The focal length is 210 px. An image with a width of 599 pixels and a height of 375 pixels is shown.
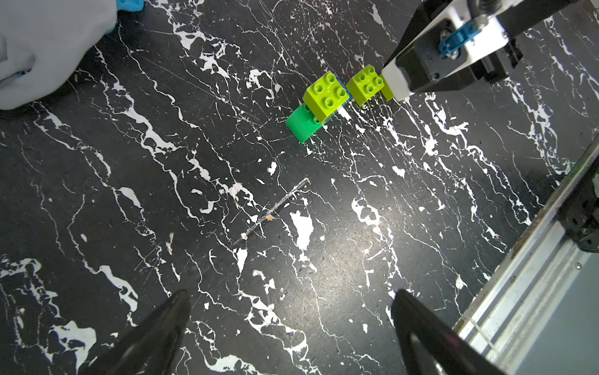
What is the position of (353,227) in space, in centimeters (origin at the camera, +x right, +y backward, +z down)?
(7.3, -25.4, 4.8)

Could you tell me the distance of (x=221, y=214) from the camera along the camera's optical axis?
228 mm

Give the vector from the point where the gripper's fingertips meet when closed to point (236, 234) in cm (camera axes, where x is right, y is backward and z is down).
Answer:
(-6.2, -13.4, 0.1)

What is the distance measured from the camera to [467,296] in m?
0.274

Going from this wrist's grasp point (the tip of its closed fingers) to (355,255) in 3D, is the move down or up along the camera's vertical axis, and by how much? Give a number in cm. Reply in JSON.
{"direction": "down", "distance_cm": 2.9}

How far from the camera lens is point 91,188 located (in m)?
0.209

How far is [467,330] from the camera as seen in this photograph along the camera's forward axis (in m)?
0.269

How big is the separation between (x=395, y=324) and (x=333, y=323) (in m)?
0.168

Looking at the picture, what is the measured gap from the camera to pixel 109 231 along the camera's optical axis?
20.8 cm

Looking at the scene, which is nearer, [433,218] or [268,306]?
[268,306]

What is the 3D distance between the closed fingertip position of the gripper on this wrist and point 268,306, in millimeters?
155

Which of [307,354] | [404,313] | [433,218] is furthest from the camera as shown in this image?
[433,218]

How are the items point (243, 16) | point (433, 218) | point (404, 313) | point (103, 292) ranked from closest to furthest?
point (404, 313)
point (103, 292)
point (243, 16)
point (433, 218)

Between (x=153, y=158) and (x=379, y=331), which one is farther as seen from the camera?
(x=379, y=331)

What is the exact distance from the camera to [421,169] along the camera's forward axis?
0.277 meters

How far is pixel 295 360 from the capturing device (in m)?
0.229

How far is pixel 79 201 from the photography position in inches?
8.12

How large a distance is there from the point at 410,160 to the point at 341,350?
0.762 feet

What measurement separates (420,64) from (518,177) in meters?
0.299

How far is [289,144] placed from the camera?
0.817 ft

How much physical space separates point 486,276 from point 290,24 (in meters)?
0.403

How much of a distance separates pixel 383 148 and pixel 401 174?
0.130 ft

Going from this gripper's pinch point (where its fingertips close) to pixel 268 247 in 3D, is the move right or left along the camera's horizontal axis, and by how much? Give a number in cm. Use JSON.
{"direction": "left", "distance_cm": 2.7}

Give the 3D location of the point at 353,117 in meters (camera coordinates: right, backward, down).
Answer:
(0.078, -0.267, -0.080)

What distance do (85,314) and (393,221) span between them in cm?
33.9

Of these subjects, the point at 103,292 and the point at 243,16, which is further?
the point at 243,16

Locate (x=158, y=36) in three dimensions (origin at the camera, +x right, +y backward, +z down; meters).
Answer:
(-0.150, -0.233, -0.154)
